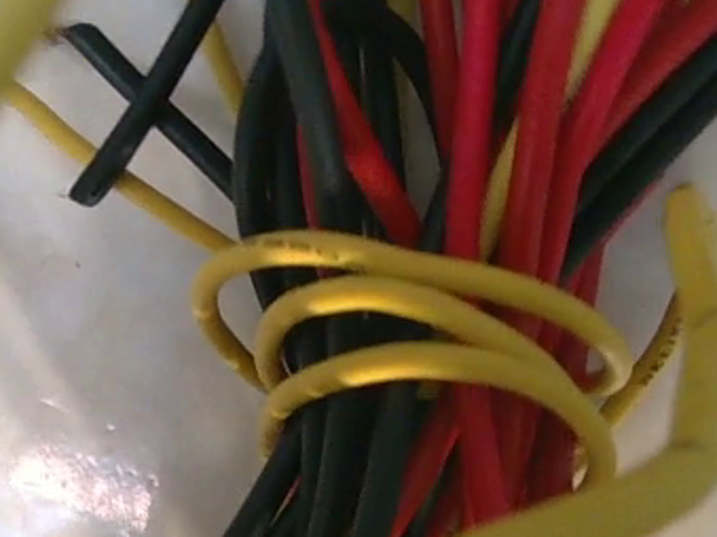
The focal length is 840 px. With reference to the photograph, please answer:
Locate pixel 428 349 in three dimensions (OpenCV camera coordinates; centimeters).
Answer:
(0.6, 0.7, 7.6)

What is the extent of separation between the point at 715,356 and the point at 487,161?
1.36 inches

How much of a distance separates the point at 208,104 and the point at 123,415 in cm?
4.2

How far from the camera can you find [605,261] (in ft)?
0.314

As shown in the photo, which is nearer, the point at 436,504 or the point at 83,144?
the point at 436,504

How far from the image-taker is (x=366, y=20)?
0.088 m

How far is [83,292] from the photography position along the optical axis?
0.108 m

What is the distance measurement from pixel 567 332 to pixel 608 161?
17 mm

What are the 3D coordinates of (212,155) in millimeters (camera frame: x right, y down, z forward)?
(-17, -13, 99)

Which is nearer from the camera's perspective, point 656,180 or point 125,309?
point 656,180

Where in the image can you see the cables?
(489, 104)

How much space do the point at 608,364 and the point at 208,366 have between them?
0.161 feet

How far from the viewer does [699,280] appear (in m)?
0.092

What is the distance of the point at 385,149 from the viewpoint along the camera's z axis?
0.092 m

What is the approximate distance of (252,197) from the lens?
9.0 cm

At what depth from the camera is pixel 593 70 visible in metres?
0.078

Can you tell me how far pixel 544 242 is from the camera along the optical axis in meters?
0.080

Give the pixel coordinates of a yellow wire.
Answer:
[405,318]
